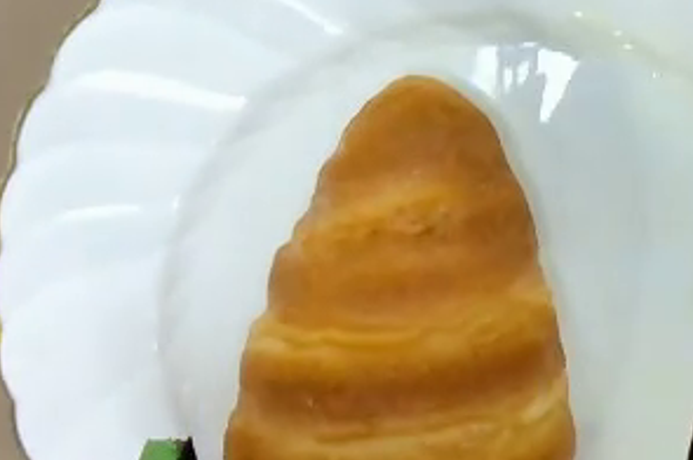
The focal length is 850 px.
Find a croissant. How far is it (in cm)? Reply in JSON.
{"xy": [400, 435], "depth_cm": 14.2}
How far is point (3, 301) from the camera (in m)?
0.181
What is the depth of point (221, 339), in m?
0.184
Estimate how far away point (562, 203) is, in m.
0.169
